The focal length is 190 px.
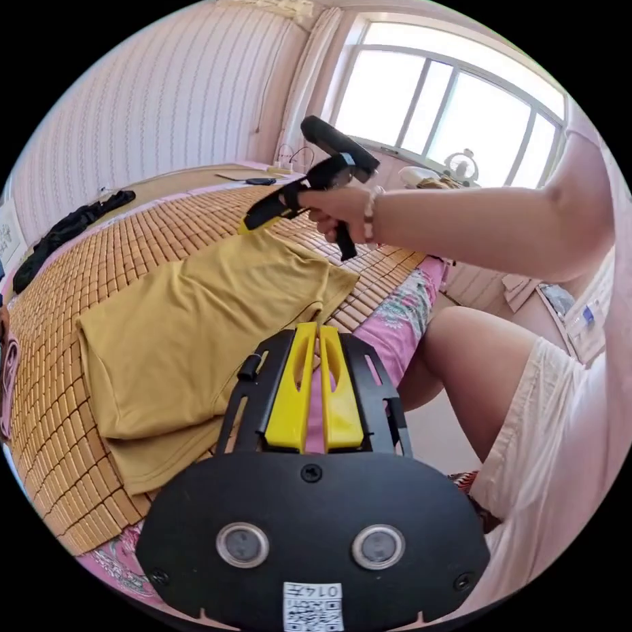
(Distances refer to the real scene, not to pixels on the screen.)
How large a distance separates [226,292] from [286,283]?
109mm

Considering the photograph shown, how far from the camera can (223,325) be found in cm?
26.1

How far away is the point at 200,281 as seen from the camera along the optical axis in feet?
1.032

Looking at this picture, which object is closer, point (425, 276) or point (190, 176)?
point (425, 276)

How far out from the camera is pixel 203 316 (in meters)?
0.262

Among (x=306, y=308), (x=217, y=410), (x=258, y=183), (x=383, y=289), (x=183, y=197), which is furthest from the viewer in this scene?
(x=258, y=183)

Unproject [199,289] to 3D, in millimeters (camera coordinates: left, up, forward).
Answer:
(204, 47, 298)

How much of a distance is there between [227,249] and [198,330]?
232 millimetres

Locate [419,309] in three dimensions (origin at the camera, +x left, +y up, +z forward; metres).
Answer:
(-0.247, 0.017, 0.415)

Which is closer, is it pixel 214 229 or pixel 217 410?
pixel 217 410

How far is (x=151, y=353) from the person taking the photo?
20.5cm

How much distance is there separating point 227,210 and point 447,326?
0.748 metres

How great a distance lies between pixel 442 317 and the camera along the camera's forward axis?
0.404 meters

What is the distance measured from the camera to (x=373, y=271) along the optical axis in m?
0.455

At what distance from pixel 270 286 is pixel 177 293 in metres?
0.170

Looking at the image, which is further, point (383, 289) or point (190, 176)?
point (190, 176)

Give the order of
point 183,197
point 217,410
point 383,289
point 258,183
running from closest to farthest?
point 217,410
point 383,289
point 183,197
point 258,183

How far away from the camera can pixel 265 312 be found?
11.47 inches

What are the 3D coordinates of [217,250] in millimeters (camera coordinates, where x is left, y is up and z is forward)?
(224, 150, 387)

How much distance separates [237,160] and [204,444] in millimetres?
2386

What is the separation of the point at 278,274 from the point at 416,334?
31.4 centimetres

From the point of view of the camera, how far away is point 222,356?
229 mm

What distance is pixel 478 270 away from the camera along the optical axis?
1273 millimetres
